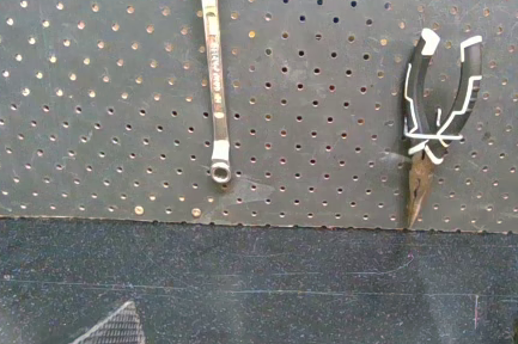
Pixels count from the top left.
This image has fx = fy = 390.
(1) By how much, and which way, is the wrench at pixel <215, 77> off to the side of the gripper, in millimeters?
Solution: left 94
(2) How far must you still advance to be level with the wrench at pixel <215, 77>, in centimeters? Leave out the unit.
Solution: 22.7
